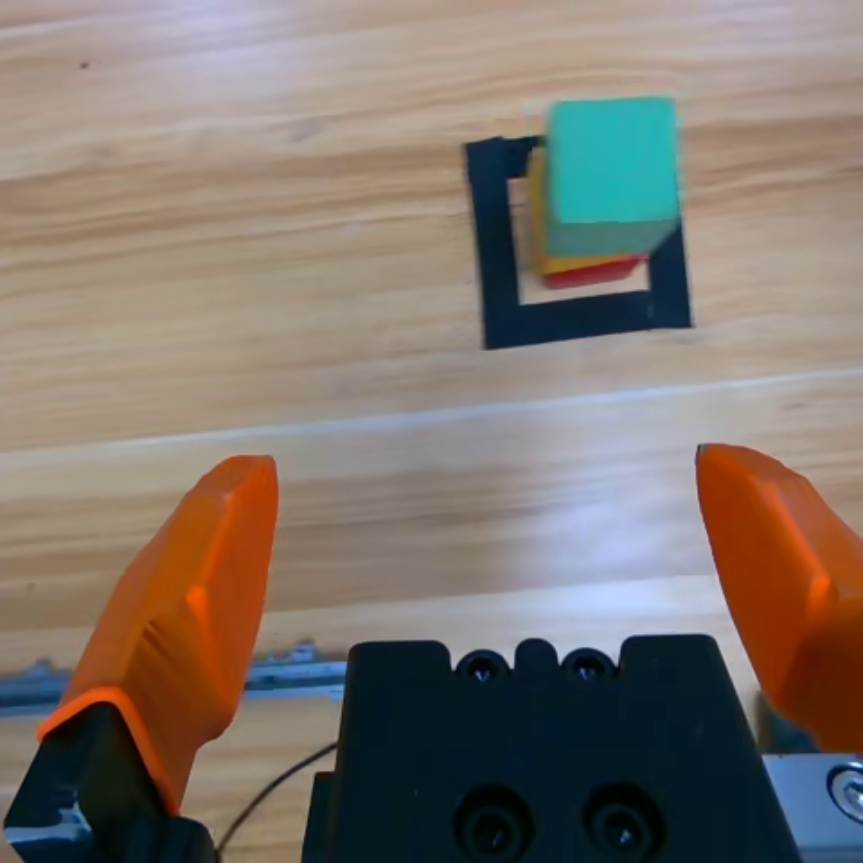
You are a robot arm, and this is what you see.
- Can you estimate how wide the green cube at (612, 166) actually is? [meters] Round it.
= 0.05
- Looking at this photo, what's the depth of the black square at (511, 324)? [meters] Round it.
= 0.35
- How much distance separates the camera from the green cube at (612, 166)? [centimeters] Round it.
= 26
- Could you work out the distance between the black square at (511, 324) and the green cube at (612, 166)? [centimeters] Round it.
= 10
